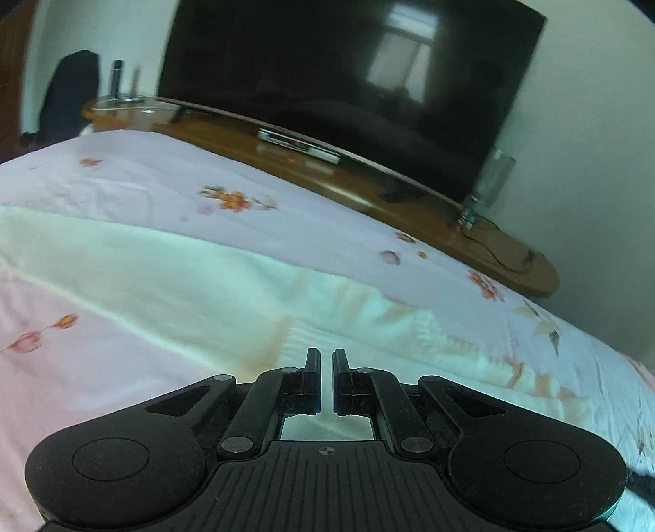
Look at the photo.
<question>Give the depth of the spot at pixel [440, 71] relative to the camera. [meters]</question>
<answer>0.643 meters.</answer>
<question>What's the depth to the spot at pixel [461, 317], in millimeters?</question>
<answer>351 millimeters.</answer>
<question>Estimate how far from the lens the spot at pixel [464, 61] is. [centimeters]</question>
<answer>60.0 centimeters.</answer>
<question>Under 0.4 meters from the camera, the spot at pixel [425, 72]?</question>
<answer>No.</answer>
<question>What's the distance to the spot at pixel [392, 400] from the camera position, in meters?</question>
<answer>0.081 meters.</answer>
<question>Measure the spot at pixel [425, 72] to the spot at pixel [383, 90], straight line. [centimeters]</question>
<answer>13.3 centimeters.</answer>
